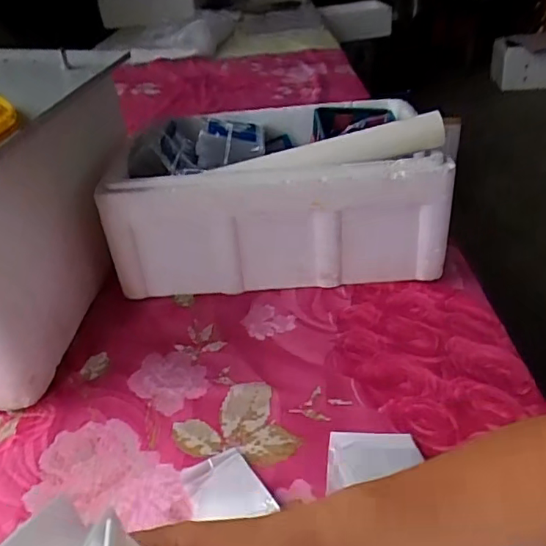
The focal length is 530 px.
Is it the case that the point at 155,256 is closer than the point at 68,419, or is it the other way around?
the point at 68,419

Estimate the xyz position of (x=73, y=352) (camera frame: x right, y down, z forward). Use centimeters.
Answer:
(-22.0, 8.8, 58.4)

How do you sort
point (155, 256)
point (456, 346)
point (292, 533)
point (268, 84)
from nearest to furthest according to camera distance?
1. point (292, 533)
2. point (456, 346)
3. point (155, 256)
4. point (268, 84)

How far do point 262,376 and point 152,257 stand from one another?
0.192 meters

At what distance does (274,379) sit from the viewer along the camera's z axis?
0.539 m

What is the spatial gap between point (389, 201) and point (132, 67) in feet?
4.170

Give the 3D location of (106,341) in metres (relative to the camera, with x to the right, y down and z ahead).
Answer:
(-0.185, 0.077, 0.591)

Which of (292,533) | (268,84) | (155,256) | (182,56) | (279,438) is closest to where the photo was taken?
(292,533)

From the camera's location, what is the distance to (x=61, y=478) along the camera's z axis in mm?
460

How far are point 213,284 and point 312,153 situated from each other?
195 millimetres

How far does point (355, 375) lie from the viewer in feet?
1.748

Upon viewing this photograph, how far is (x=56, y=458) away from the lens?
47.7cm

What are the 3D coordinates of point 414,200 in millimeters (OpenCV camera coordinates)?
(155, -79, 581)

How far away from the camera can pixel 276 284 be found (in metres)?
0.641

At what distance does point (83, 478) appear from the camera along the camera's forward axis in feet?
1.508

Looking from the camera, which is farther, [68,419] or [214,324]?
[214,324]

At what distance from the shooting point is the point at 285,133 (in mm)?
775

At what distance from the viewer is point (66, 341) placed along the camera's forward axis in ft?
1.889

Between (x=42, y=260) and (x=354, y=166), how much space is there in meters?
0.341

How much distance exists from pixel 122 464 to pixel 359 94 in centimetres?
131.6

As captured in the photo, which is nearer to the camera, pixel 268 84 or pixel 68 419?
pixel 68 419

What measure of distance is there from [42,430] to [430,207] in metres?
0.460

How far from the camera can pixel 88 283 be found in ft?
1.981
